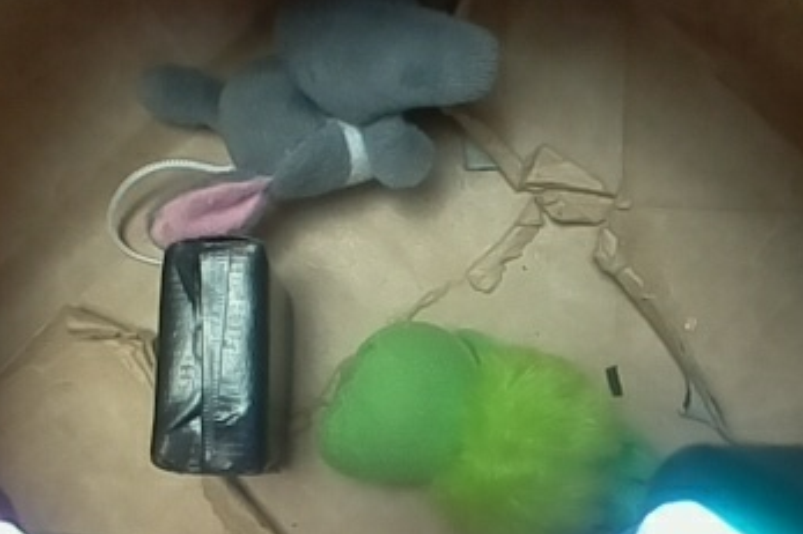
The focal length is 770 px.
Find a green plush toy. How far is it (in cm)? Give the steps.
Pixel: (521, 451)
Edges: (451, 518), (534, 353)
Size in the image = √((534 − 451)² + (518 − 353)²) = 185 px
Real size ≈ 3.9 cm
Depth = focal length × real size / size in the image = 770 × 3.9 / 185 = 16.2 cm
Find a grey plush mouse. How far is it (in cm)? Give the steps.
Pixel: (311, 123)
Edges: (290, 1), (338, 187)
Size in the image = √((338 − 290)² + (187 − 1)²) = 192 px
Real size ≈ 4.2 cm
Depth = focal length × real size / size in the image = 770 × 4.2 / 192 = 16.8 cm
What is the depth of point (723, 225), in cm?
17.9
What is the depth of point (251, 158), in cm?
17.2
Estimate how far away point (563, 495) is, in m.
0.151
